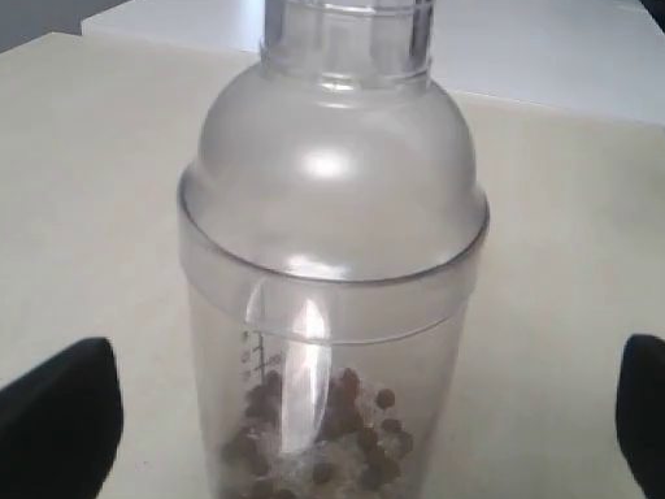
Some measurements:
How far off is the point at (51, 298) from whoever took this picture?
354 millimeters
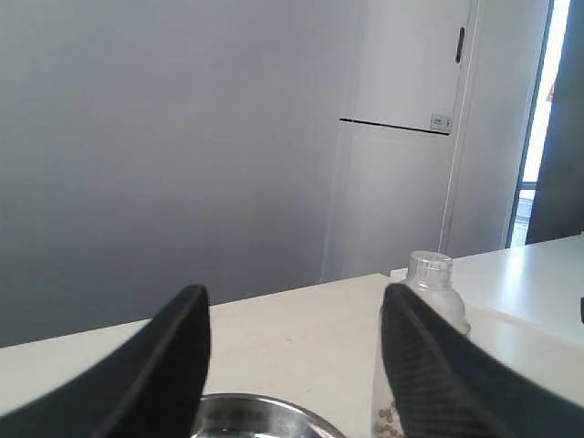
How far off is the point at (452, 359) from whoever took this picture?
80 millimeters
